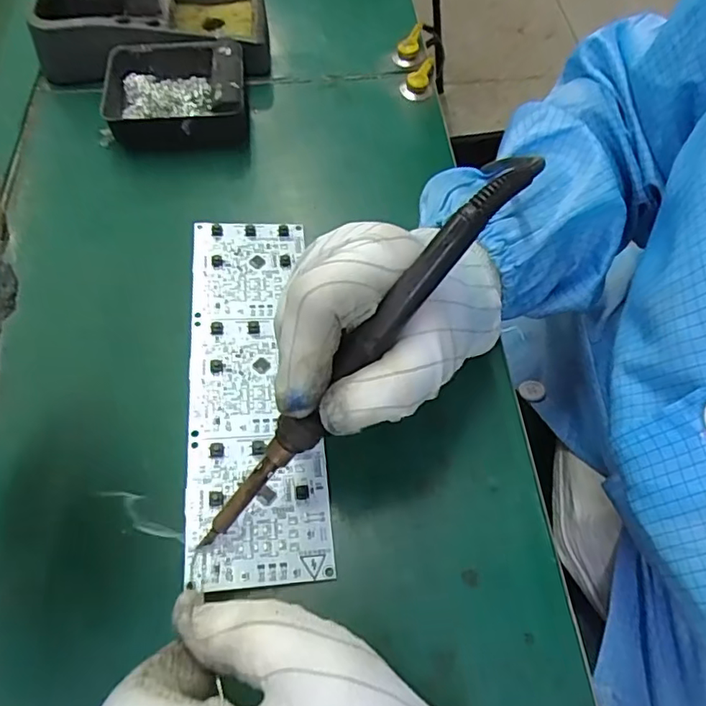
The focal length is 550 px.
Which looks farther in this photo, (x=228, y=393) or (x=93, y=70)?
(x=93, y=70)

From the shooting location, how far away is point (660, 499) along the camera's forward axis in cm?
22.0

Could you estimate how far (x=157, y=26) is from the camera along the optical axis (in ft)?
1.31

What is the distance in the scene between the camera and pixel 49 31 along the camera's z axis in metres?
0.39

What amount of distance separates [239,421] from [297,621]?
4.79 inches

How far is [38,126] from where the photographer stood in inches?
15.74

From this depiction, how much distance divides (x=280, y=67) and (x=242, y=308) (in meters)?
0.42

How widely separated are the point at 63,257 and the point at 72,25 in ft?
0.59

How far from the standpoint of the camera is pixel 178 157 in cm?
38.1

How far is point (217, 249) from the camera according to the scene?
1.087ft

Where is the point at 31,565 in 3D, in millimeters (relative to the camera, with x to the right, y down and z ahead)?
(-152, 101, 259)

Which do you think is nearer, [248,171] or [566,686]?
[566,686]

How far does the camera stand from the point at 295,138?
391 mm

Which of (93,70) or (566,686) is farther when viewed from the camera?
(93,70)

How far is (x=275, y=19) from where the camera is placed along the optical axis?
1.821ft

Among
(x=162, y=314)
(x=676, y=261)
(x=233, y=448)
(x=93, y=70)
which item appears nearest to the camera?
(x=676, y=261)

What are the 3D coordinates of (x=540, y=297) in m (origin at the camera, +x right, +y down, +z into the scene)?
(0.108, -0.032, 0.316)

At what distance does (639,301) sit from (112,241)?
1.023 feet

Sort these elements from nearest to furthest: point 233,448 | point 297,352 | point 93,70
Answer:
point 297,352 < point 233,448 < point 93,70

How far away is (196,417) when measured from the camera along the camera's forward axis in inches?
10.93

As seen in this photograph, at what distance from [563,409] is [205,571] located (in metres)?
0.28

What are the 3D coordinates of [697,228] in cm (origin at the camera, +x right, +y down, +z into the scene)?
(13.7, -4.9, 21.7)

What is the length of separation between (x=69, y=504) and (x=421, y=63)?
15.28 inches
